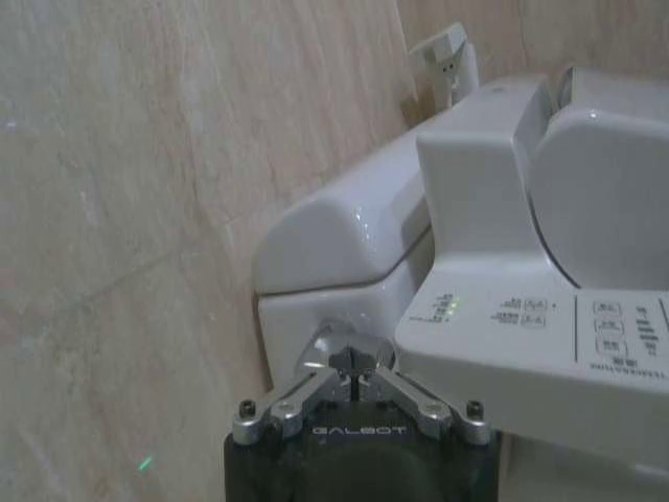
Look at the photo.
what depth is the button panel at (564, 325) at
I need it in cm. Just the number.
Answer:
18.7
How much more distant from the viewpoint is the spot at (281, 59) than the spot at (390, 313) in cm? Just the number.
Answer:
23.4
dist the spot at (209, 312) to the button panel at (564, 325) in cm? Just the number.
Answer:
35.1
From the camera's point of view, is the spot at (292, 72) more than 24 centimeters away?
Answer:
Yes.
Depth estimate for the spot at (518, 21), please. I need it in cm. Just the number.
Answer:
66.8
